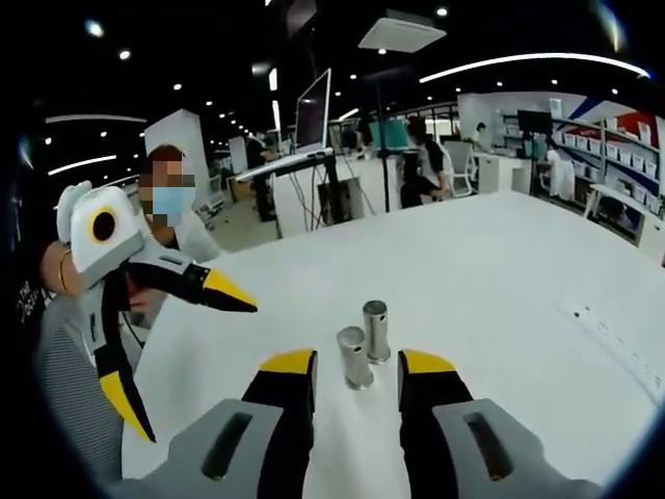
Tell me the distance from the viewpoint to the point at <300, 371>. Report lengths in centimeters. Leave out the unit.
9
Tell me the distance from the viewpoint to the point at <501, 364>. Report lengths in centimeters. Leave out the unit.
15
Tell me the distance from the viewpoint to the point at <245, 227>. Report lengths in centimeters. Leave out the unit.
312
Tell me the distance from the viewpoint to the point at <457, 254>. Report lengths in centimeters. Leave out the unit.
33
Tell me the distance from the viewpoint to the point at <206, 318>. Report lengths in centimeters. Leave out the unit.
26
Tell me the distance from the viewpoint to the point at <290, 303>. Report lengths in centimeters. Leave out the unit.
28
